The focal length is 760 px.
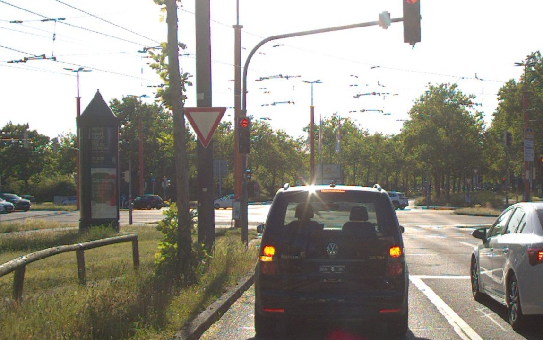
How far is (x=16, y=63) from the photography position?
75.3ft

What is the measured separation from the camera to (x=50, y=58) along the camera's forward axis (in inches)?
892

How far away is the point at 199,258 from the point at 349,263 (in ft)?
17.1

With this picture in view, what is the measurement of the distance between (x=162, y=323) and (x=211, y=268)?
5.46 m

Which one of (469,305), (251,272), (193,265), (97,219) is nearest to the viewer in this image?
(469,305)

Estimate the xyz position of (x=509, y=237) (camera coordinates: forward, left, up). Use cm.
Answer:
(953, -304, -82)

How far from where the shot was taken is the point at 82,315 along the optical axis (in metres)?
7.60

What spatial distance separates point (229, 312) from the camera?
10099 mm

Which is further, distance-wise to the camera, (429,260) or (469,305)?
(429,260)

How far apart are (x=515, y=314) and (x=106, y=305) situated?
4.64m

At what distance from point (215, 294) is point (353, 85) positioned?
27275 millimetres

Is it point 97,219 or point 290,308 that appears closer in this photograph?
point 290,308

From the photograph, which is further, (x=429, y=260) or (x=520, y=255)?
(x=429, y=260)

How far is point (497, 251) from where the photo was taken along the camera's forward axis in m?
9.91

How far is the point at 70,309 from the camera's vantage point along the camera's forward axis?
317 inches

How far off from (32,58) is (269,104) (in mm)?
12724

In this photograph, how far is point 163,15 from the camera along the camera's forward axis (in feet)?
41.8

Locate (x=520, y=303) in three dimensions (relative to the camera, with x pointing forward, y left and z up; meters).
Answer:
(8.68, -2.91, -1.49)

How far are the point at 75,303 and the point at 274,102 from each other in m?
25.5

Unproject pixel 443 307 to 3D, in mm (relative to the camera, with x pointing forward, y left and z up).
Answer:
(10212, -2348, -1784)

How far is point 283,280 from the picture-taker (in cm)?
800

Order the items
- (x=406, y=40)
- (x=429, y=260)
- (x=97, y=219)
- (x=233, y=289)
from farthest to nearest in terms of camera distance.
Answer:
(x=97, y=219) > (x=429, y=260) > (x=406, y=40) > (x=233, y=289)

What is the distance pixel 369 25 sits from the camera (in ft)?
57.1
